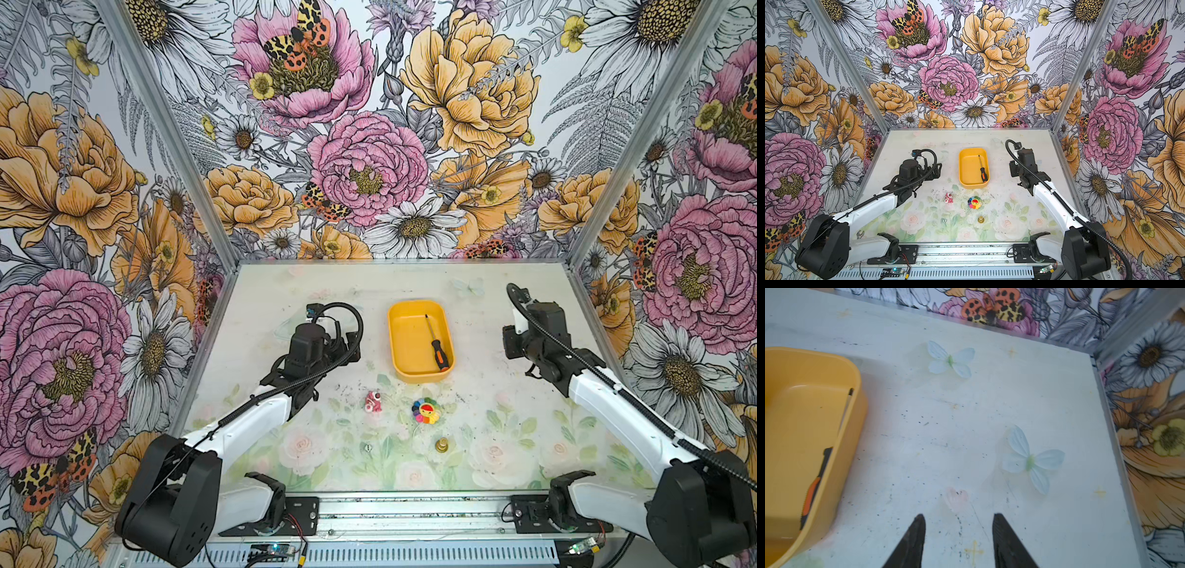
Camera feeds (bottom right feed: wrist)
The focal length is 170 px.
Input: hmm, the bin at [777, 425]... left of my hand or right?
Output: left
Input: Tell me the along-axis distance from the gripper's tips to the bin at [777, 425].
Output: 16.7 cm
